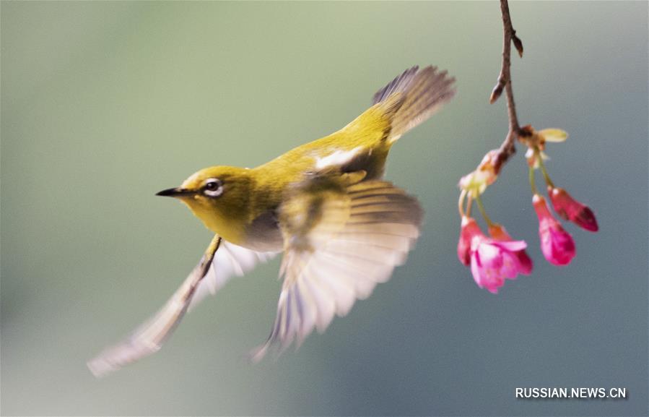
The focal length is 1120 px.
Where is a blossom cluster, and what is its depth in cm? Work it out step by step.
Location: (498, 241)
Edges: (478, 285), (566, 133)
Span in pixels = √((566 − 478)² + (285 − 133)²) = 176 px
True span ≈ 5.6 cm
Distance = focal length × true span / span in pixels = 1120 × 5.6 / 176 = 35.6 cm
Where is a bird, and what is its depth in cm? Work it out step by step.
Location: (304, 222)
Edges: (96, 375), (454, 92)
Span in pixels = √((454 − 96)² + (375 − 92)²) = 456 px
True span ≈ 15.0 cm
Distance = focal length × true span / span in pixels = 1120 × 15.0 / 456 = 36.8 cm
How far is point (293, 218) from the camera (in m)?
0.367
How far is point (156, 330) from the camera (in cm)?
39.2
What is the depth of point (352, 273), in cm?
34.1
